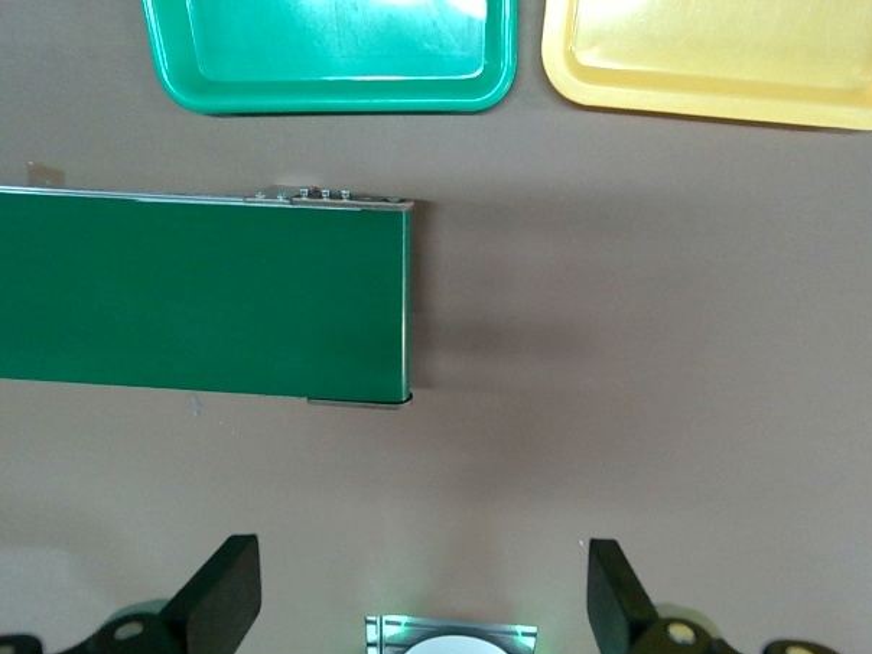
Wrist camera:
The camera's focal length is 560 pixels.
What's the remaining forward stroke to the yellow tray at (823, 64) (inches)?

About 9.8 inches along the axis.

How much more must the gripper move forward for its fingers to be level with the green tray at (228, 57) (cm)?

27.2 centimeters forward.

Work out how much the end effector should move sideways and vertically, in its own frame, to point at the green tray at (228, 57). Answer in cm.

Aligning the claw with the green tray at (228, 57) in the end effector's frame takes 16.0 centimeters to the left and 24.4 centimeters up.

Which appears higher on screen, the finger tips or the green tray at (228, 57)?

In the photo, the green tray at (228, 57) appears higher than the finger tips.

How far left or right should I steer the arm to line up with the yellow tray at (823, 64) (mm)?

Something like 264 millimeters to the right.

